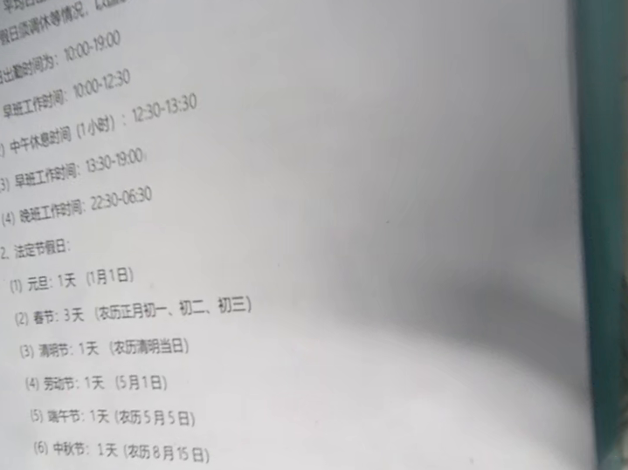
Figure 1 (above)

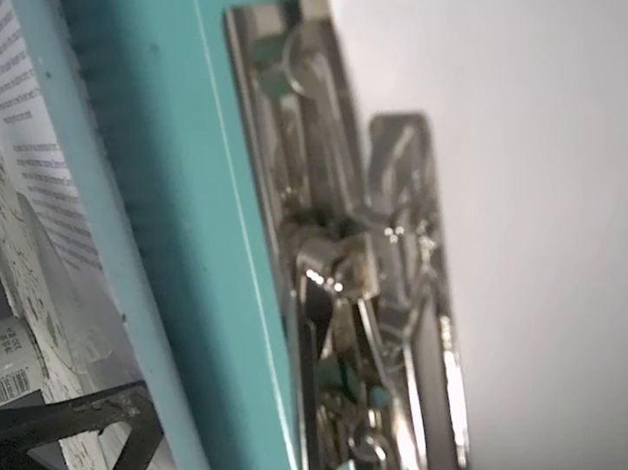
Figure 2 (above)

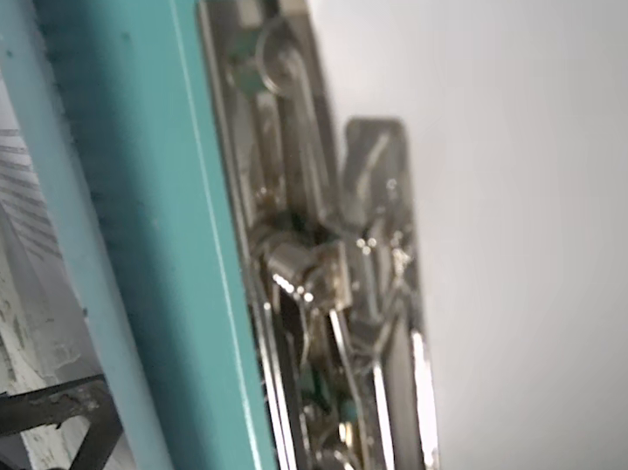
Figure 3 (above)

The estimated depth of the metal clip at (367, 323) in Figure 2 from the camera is 0.080 m.
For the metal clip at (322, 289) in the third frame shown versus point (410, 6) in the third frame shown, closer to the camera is point (410, 6) in the third frame shown.
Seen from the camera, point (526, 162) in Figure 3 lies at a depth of 0.045 m.
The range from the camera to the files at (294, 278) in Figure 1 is 0.143 m.
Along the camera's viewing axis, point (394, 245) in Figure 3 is 0.060 m out.
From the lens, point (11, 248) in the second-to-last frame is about 0.387 m away.
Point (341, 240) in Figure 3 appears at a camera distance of 0.069 m.
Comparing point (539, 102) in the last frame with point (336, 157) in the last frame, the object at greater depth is point (336, 157) in the last frame.
